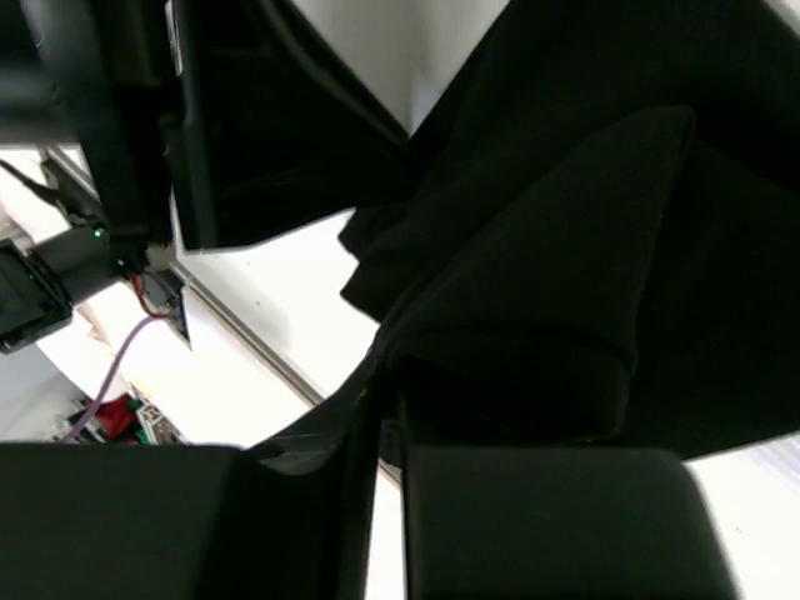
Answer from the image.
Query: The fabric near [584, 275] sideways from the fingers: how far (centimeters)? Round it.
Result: Right 5 cm.
